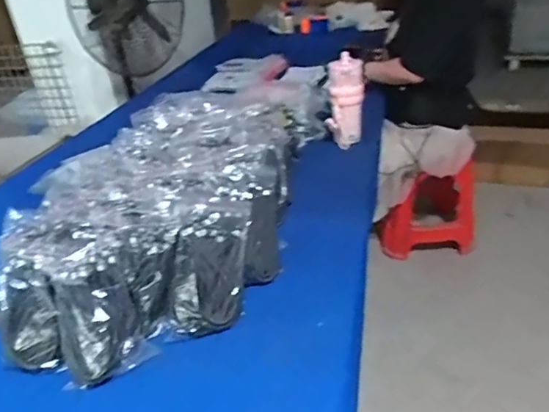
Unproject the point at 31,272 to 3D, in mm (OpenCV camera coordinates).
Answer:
(-358, 99, 698)

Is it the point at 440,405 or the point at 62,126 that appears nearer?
the point at 440,405

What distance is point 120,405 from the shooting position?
84.8 cm

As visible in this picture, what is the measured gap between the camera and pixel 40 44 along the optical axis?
2201mm

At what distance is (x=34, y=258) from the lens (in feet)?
2.30

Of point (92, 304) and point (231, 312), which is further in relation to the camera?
point (231, 312)

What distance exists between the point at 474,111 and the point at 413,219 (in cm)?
57.3

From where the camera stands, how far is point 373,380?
1462 millimetres

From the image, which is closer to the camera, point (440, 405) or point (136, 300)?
point (136, 300)

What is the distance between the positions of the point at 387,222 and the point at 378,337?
61.9 cm

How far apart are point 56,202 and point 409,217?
1.44 metres

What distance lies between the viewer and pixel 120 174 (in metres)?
0.89

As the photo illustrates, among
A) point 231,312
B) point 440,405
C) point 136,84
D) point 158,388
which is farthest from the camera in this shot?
point 136,84

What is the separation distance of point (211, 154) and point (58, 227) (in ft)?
1.03

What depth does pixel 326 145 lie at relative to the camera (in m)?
1.35

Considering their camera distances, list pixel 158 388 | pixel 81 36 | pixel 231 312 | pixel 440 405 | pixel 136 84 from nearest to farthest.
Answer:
pixel 231 312 → pixel 158 388 → pixel 440 405 → pixel 81 36 → pixel 136 84

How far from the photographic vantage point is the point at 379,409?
1.42 m

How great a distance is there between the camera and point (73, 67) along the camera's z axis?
2182 mm

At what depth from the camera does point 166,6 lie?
6.297 ft

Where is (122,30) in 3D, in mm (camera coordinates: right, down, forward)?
(-593, -682, 1869)

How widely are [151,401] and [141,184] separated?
38.9cm

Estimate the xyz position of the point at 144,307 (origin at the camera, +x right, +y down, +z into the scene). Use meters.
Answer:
(-0.202, 0.157, 0.733)

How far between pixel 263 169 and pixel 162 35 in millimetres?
1387
